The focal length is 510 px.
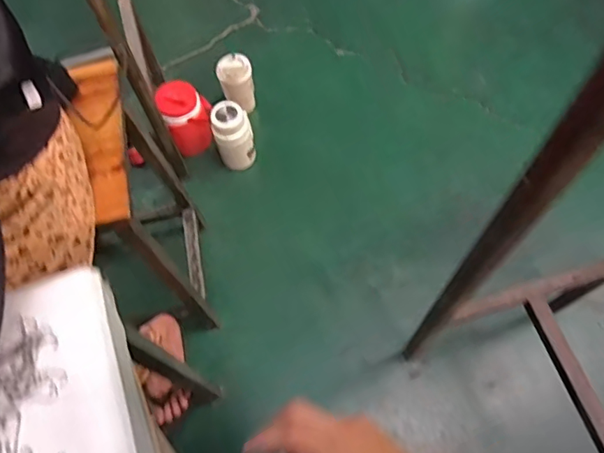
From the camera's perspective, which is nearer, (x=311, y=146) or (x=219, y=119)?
(x=219, y=119)

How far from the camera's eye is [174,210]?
1252 mm

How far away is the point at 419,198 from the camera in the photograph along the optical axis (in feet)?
4.47

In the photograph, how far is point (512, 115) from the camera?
146.9cm

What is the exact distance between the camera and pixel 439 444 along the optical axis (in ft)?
3.79

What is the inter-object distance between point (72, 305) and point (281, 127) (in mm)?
1066

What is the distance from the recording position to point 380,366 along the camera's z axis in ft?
4.02

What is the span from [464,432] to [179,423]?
0.65 meters

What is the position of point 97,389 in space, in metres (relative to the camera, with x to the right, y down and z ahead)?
(-0.186, 0.147, 0.460)

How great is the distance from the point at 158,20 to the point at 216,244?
35.63 inches

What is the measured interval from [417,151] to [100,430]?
1.19 metres

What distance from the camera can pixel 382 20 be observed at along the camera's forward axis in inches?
62.14

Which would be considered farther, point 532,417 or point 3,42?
point 532,417

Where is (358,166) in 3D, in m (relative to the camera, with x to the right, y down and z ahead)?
(0.158, -0.168, 1.409)

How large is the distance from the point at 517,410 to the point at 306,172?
0.79m

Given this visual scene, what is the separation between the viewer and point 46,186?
2.050 ft

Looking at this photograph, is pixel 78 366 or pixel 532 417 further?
pixel 532 417

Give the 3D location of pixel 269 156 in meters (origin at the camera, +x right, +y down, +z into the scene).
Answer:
(-0.091, -0.199, 1.437)

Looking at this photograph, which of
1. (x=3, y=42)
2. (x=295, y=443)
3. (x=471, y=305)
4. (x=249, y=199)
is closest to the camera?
(x=295, y=443)

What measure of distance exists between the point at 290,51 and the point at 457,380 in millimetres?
1037

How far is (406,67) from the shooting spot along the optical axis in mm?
1544

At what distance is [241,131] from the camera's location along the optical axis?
1.31m

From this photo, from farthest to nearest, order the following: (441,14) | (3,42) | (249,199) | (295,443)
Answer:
(441,14) → (249,199) → (3,42) → (295,443)
